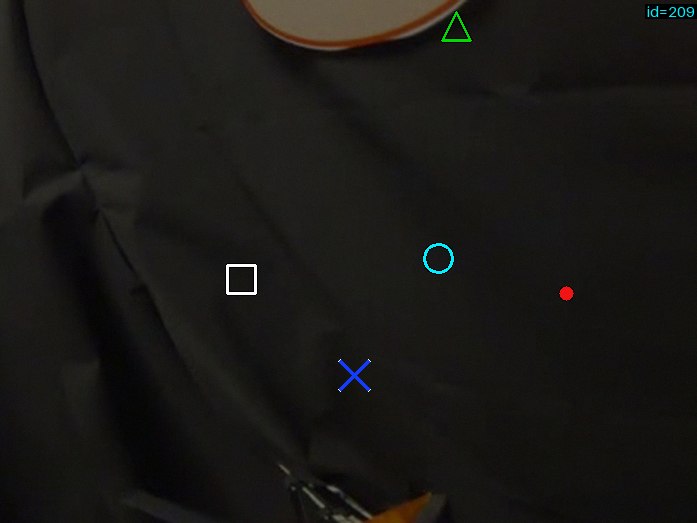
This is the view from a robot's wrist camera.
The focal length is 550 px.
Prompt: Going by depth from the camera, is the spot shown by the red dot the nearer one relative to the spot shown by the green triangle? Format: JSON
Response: {"result": false}

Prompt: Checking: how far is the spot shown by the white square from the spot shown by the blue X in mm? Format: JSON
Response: {"result_mm": 216}

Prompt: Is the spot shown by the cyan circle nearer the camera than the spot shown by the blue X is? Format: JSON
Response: {"result": true}

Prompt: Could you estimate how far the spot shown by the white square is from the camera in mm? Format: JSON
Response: {"result_mm": 728}

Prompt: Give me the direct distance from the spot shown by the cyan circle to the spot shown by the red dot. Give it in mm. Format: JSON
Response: {"result_mm": 134}

